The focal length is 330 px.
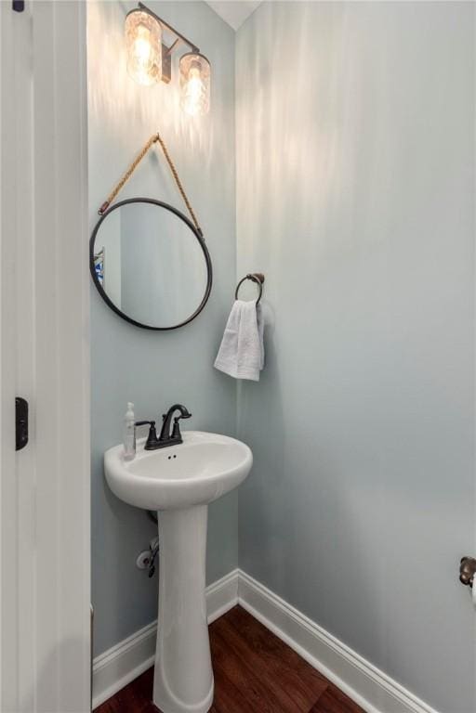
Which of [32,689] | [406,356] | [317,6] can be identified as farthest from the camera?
[317,6]

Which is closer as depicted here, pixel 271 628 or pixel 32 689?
pixel 32 689

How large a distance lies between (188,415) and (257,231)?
2.81ft

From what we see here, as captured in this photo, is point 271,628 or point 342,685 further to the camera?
point 271,628

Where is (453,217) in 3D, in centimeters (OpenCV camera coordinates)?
(59, -38, 90)

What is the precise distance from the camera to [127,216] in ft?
3.87

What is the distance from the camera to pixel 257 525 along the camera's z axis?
1491mm

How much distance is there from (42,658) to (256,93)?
1927 mm

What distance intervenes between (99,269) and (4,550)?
2.92 feet

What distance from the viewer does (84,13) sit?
551mm

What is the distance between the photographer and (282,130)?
134 centimetres

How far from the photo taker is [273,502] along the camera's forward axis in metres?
1.41

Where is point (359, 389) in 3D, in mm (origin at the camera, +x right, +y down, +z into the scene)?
(416, 113, 1116)

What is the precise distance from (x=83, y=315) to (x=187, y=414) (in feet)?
2.42

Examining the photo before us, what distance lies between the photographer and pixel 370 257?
3.54 feet

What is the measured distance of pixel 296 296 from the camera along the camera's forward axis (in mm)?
1306

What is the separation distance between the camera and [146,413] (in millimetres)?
1245

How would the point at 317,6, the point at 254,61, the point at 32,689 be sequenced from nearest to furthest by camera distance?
1. the point at 32,689
2. the point at 317,6
3. the point at 254,61

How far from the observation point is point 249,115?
57.8 inches

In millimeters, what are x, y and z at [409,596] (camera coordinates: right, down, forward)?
(530, 743, 1007)

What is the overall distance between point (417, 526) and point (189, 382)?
943 mm

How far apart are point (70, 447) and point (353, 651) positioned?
49.6 inches

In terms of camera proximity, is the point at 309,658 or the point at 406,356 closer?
the point at 406,356
